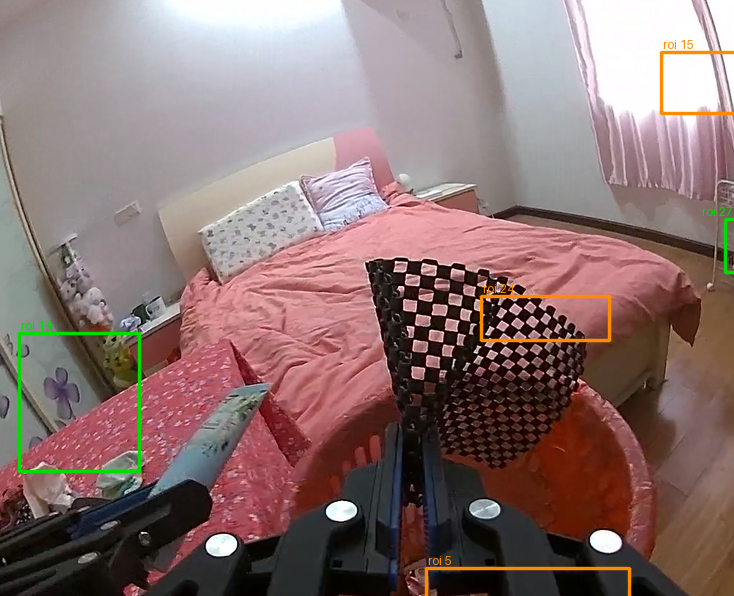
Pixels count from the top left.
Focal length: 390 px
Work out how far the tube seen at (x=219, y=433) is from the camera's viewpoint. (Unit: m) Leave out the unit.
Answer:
0.15
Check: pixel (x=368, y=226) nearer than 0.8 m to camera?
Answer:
No.
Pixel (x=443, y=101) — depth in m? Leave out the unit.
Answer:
2.55
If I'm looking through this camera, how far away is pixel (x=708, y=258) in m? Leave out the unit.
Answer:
1.54
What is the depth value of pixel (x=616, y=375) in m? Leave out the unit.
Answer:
0.87
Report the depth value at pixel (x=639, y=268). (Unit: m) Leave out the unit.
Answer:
0.83
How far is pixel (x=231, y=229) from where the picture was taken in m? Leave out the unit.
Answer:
2.06
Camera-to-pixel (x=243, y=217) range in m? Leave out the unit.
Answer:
2.08
